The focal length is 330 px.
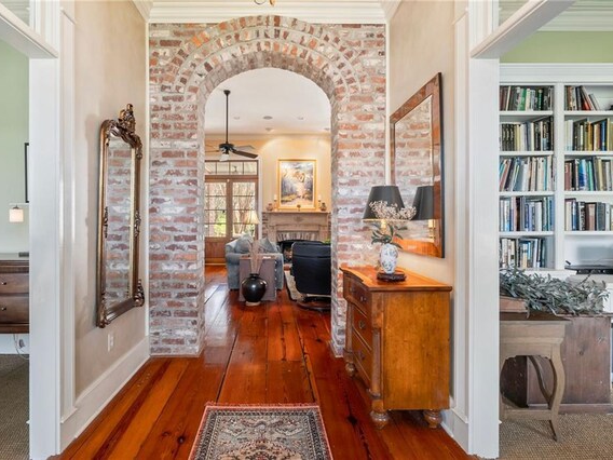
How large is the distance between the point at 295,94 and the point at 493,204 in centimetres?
504

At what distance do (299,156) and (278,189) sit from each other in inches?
42.6

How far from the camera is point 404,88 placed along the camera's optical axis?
2.80 metres

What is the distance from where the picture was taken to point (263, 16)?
10.0 ft

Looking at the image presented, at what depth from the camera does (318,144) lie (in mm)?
9212

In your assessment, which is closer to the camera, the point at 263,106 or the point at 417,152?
the point at 417,152

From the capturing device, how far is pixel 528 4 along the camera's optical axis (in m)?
1.46

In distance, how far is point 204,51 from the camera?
120 inches

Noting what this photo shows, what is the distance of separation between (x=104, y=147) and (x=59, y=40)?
653mm

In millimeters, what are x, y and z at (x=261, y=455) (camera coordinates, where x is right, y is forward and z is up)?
(-241, 1785, -1208)

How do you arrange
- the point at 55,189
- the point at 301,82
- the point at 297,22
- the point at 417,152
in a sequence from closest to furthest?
the point at 55,189 → the point at 417,152 → the point at 297,22 → the point at 301,82

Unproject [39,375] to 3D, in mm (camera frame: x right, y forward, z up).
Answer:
(-1438, 1767, -781)

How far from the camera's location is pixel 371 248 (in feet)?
10.3

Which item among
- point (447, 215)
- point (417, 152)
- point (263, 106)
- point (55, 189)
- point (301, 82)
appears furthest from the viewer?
point (263, 106)

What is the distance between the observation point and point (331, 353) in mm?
3169

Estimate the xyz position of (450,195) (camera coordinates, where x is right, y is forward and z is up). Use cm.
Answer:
(89, 209, 21)

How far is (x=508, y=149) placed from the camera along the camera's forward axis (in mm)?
3088

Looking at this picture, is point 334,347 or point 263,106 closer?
point 334,347

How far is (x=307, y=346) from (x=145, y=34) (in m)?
3.32

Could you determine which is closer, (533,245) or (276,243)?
(533,245)

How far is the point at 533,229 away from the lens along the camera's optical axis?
310cm

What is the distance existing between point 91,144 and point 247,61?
171 centimetres

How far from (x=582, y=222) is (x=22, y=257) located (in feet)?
16.1
